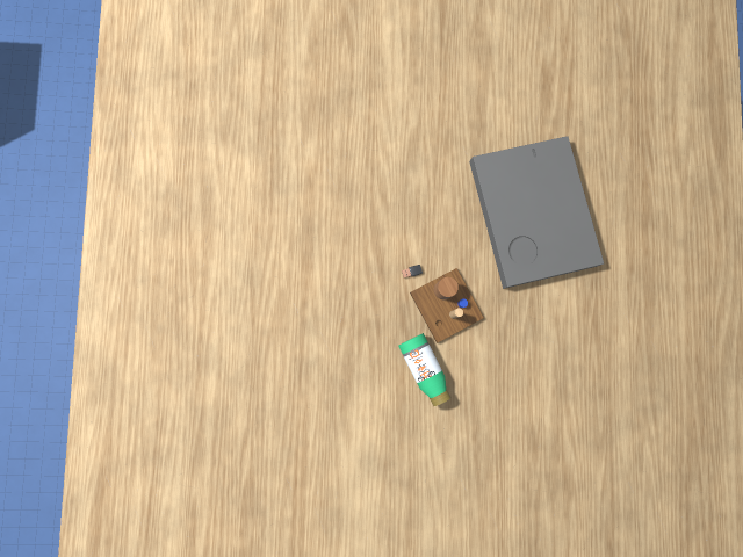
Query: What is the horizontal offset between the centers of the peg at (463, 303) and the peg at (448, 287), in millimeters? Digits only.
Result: 36
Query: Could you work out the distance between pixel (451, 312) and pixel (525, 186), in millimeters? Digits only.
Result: 233
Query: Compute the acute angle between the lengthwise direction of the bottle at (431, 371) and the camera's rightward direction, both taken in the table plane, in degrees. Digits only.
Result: 63
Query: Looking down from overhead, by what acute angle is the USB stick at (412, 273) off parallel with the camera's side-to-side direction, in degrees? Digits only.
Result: 17
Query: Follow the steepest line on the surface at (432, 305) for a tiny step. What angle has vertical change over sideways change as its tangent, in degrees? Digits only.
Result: 0
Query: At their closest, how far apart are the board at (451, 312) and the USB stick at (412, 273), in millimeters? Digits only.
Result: 18
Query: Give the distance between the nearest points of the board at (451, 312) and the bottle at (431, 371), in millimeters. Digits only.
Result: 17
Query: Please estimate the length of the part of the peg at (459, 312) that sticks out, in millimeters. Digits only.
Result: 43
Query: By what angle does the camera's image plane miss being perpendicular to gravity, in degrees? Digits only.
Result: 9
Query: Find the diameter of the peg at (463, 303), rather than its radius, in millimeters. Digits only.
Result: 13
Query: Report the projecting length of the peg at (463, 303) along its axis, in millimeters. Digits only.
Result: 13
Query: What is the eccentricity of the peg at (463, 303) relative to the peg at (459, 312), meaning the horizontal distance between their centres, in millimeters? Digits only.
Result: 22
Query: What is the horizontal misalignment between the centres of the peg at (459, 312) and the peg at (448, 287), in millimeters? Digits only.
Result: 41
